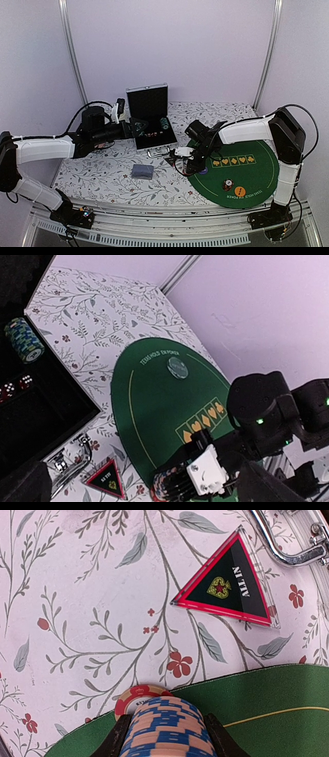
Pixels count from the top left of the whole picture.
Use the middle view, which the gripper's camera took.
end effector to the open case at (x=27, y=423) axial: 142 millimetres.
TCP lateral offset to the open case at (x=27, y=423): Left by 147 millimetres.
